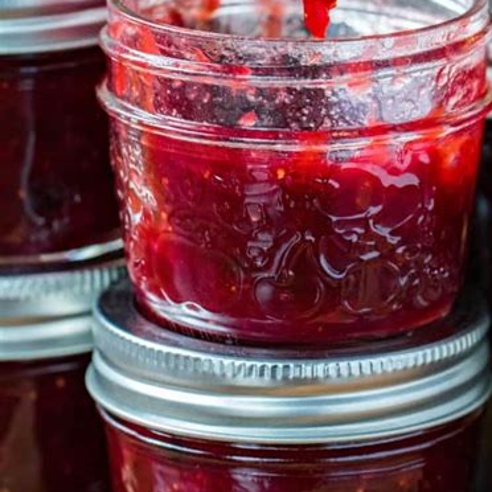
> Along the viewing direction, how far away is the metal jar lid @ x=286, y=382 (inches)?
16.0 inches
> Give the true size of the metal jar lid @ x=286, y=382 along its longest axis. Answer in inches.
2.9 inches
